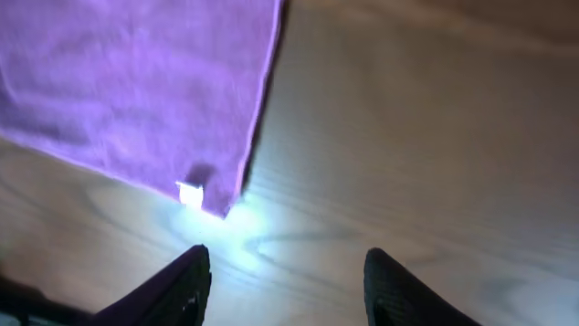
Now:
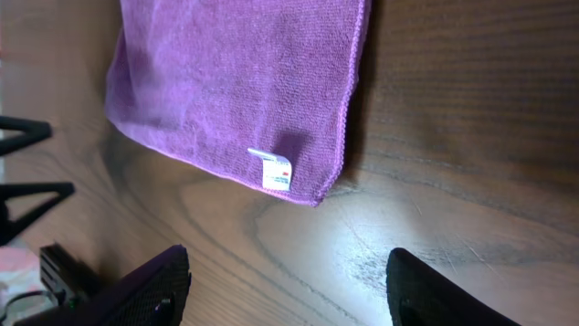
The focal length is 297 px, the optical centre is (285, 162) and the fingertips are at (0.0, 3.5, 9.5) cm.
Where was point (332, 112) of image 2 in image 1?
[233, 158]
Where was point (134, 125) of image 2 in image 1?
[22, 132]
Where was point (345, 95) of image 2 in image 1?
[244, 152]
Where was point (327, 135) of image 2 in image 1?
[229, 172]
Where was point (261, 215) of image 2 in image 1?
[175, 214]
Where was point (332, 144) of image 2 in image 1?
[233, 178]
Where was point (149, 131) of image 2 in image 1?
[45, 140]
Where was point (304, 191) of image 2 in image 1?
[214, 207]
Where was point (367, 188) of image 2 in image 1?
[251, 203]
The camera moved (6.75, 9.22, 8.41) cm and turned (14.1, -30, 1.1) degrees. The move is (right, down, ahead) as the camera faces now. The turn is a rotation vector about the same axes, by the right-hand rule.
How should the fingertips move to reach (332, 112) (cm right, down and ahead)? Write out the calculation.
In image 1: (233, 158)
Lens distortion: small
With the camera's turn undone = (233, 158) rotated by (-14.1, 30, -1.1) degrees = (396, 235)
Disparity in y = 235 - 112 = 123 px
Pixels from centre = 235 - 162 = 73 px
Depth = (focal length * move down - pixels from centre * move ahead) / disparity = (297 * 9.22 - 73 * 8.41) / 123 = (2738.34 - 613.93) / 123 = 2124.41 / 123 = 17.3 cm
Right of the camera = (x - centre x) * depth / focal length = (332 - 285) * 17.3 / 297 = 2.7 cm
Down from the camera = (y - centre y) * depth / focal length = (112 - 162) * 17.3 / 297 = -2.9 cm
From the fingertips = (right, down, depth) - fingertips = (2.7, -2.9, 17.3) - (0.0, 3.5, 9.5) = (2.7, -6.4, 7.8) cm
If I closed now, would that point be between the fingertips? no
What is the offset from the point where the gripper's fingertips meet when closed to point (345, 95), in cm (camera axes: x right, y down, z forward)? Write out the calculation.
In image 1: (244, 152)
Lens distortion: small
With the camera's turn undone = (244, 152) rotated by (-14.1, 30, -1.1) degrees = (408, 229)
Disparity in y = 229 - 95 = 134 px
Pixels from centre = 229 - 162 = 67 px
Depth = (focal length * move down - pixels from centre * move ahead) / disparity = (297 * 9.22 - 67 * 8.41) / 134 = (2738.34 - 563.47) / 134 = 2174.87 / 134 = 16.2 cm
Right of the camera = (x - centre x) * depth / focal length = (345 - 285) * 16.2 / 297 = 3.3 cm
Down from the camera = (y - centre y) * depth / focal length = (95 - 162) * 16.2 / 297 = -3.7 cm
From the fingertips = (right, down, depth) - fingertips = (3.3, -3.7, 16.2) - (0.0, 3.5, 9.5) = (3.3, -7.2, 6.7) cm
If I closed now, would that point be between the fingertips? no
